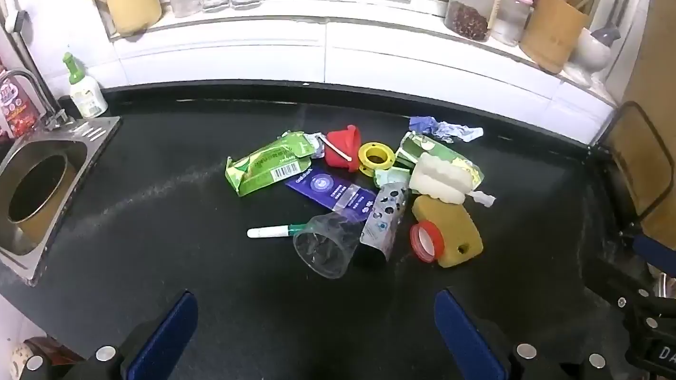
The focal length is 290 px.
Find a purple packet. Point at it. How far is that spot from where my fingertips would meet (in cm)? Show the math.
Where the fingertips would meet: pixel (312, 285), depth ≈ 13.1 cm
Purple packet: pixel (336, 192), depth ≈ 39.2 cm
Ahead = object depth - fingertip depth = 39.2 - 13.1 = 26.1 cm
Right of the fingertips ≈ 3.1 cm
Down from the fingertips ≈ -5.7 cm
Total distance = √(ahead² + right² + down²) = √(26.1² + 3.1² + (-5.7)²) = 26.9 cm
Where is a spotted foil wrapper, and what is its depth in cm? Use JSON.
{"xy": [383, 218], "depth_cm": 34.8}
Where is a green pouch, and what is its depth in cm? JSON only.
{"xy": [265, 166], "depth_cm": 39.7}
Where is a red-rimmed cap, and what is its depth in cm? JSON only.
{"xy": [427, 240], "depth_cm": 33.9}
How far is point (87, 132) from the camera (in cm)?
49.7
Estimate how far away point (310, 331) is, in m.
0.309
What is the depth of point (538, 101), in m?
0.408
